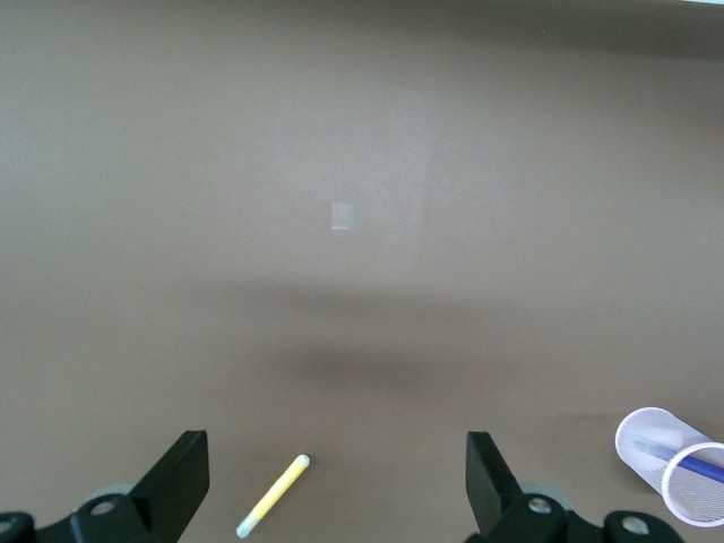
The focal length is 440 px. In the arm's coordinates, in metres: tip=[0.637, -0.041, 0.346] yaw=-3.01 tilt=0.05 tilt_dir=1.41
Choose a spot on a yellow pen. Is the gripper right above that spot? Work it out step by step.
Yellow pen: at (300, 464)
Spot straight below the gripper: (361, 288)
Gap right in the image ~ -0.077 m
Gap up in the image ~ -0.212 m
Image right, in the arm's axes = (cos(yaw), sin(yaw)) = (cos(-3.01), sin(-3.01)) = (-0.991, -0.131)
Image up, in the arm's axes = (-sin(yaw), cos(yaw)) = (0.131, -0.991)
Move = gap right * image right + gap up * image up = -0.077 * (-0.991, -0.131) + (-0.212) * (0.131, -0.991) = (0.049, 0.220) m
Goal = tip + move = (0.637, -0.041) + (0.049, 0.220) = (0.686, 0.179) m
Distance to move = sqrt(0.049**2 + 0.220**2) = 0.225 m
Lined up (within 0.02 m)? 0.225 >= 0.02, so no
